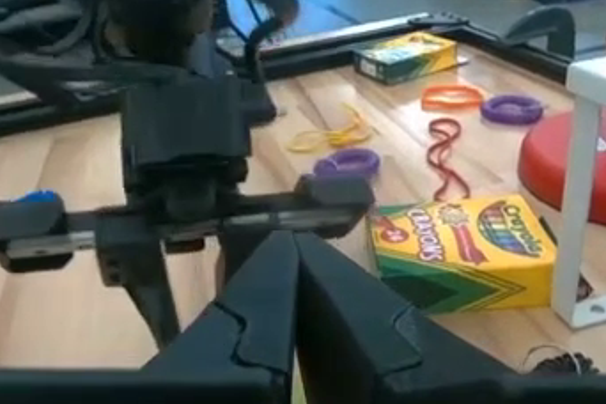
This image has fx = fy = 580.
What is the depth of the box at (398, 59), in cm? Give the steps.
True size ~ 11.5 cm
Edges: (358, 71), (456, 43)
Size in the image = sqrt((456 - 358)**2 + (71 - 43)**2) = 102 px
Depth = focal length * true size / size in the image = 580 * 11.5 / 102 = 65.4 cm
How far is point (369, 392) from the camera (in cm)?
6.2
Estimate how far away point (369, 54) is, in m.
0.678
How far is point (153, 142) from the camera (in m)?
0.239
